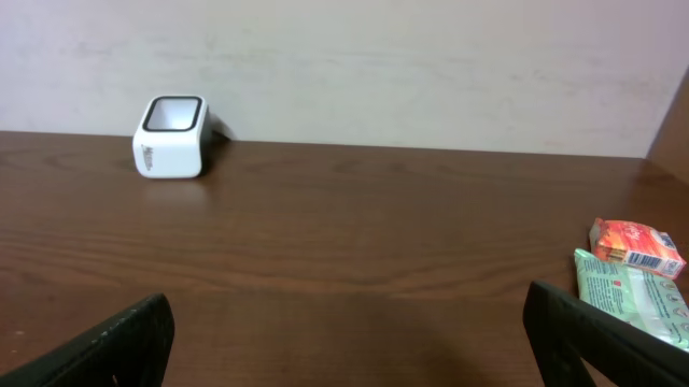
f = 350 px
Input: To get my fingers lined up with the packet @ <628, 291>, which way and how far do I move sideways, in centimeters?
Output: Roughly 24.4 centimeters right.
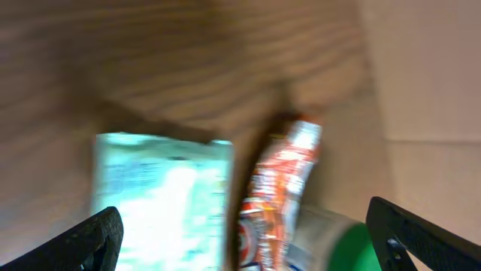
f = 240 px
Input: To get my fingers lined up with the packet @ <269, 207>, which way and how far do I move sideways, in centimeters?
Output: Roughly 2.4 centimeters right.
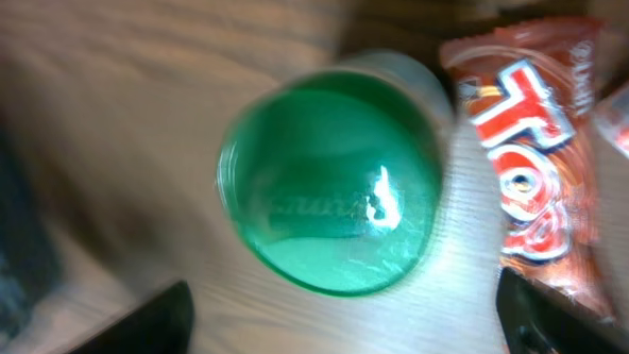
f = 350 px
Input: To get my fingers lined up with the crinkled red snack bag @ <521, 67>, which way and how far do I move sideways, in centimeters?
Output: Roughly 6.5 centimeters right.
